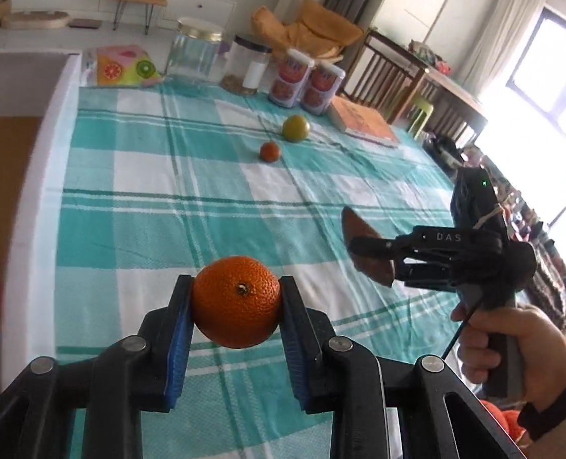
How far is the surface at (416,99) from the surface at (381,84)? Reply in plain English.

The distance is about 0.31 m.

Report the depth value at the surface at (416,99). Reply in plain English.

Roughly 2.19 m.

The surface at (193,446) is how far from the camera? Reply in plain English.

Looks like 0.19 m.

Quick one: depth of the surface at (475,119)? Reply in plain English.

2.71 m.

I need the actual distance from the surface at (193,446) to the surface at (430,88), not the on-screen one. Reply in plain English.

Roughly 3.42 m.

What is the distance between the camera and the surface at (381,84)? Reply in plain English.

Close to 2.22 m.

